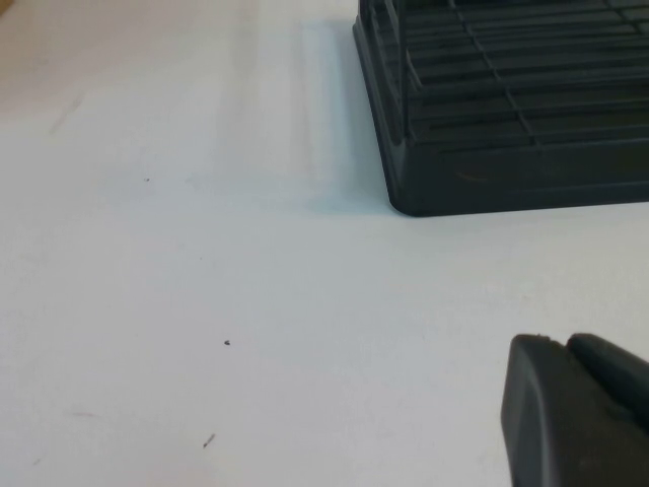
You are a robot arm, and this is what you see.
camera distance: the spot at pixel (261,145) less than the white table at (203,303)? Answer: no
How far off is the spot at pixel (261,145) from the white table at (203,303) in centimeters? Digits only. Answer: 15.5
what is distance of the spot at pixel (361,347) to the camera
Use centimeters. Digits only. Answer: 30.5
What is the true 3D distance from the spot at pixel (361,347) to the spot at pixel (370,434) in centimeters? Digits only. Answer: 4.8
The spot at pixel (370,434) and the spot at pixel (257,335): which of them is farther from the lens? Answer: spot at pixel (257,335)
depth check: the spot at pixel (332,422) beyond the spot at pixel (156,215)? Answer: no
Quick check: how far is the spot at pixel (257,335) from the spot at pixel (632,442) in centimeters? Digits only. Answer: 24.5
